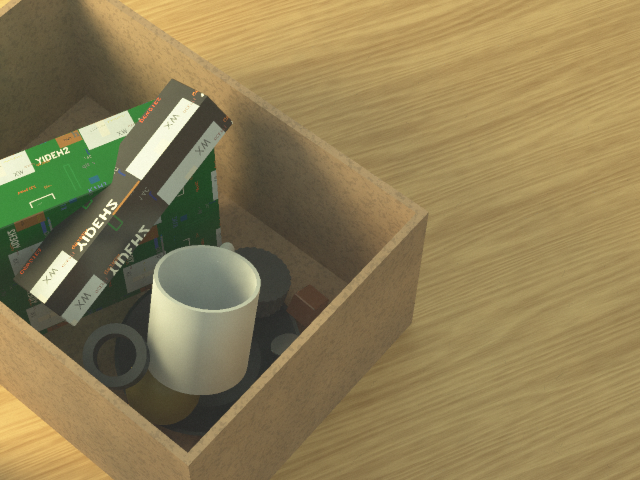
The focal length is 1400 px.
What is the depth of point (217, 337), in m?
1.005
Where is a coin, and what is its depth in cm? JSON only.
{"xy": [282, 343], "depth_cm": 112.5}
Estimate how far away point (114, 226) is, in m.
1.016
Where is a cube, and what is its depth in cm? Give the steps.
Position in the image: (307, 305)
Edge pixels: (295, 318), (318, 291)
Apparent size = sqrt((318 - 295)^2 + (318 - 291)^2) = 35 px
Actual size ≈ 2.9 cm
Distance = focal length * actual size / apparent size = 1400 * 2.9 / 35 = 116.0 cm
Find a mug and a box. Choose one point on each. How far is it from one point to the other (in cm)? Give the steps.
Mug: at (197, 335), depth ≈ 100.1 cm
Box: at (125, 202), depth ≈ 101.4 cm
Offset across the image ≈ 10.9 cm
Depth offset = 101.4 - 100.1 = 1.3 cm
Straight-line distance = sqrt(offset across the image^2 + depth offset^2) = sqrt(10.9^2 + 1.3^2) = 11.0 cm
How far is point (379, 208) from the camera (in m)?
1.056
